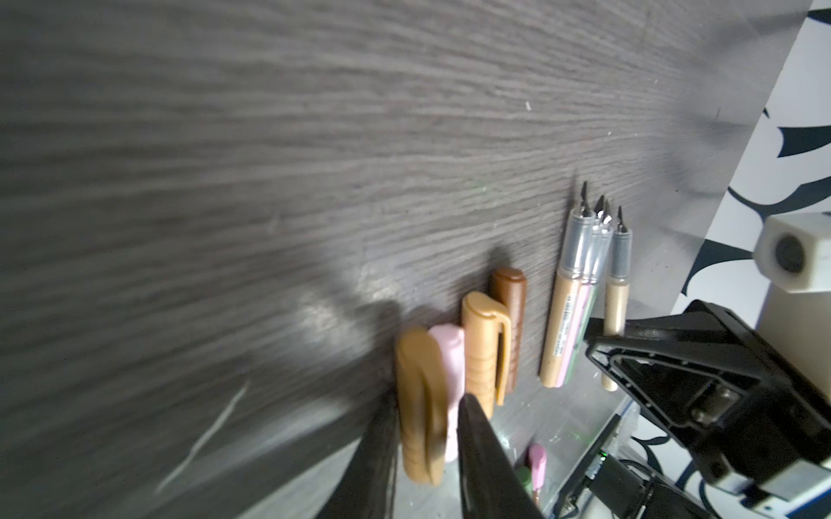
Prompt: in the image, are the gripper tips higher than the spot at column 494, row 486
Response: Yes

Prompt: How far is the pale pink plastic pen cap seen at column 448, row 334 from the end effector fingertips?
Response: Around 2.7 cm

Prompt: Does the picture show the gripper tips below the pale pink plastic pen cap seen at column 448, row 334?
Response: Yes

